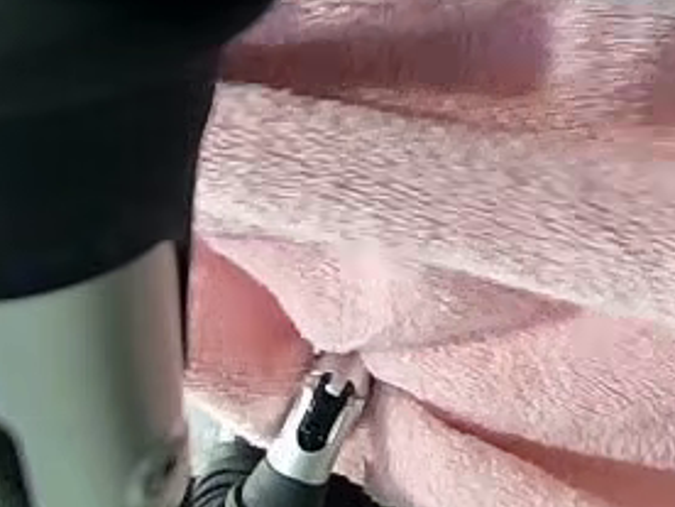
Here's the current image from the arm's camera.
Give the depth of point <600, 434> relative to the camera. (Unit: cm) It's about 21.0 cm away.
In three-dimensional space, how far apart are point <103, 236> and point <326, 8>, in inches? ~3.0 in
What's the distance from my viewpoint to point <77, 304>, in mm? It's 69 mm away.
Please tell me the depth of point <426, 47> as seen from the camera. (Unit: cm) Roughly 12.7 cm from the viewpoint.
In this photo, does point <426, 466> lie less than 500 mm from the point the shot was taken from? yes
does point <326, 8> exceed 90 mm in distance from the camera yes
